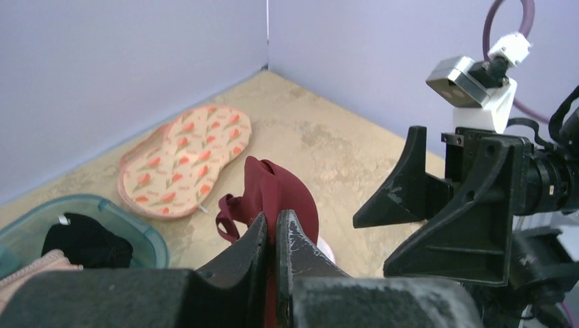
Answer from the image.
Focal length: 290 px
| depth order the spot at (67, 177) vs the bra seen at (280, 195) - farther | The spot at (67, 177) |
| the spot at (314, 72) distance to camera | 84.3 centimeters |
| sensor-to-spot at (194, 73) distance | 75.7 centimeters |
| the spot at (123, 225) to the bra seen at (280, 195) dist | 39.3 centimeters |
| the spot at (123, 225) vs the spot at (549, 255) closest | The spot at (549, 255) |
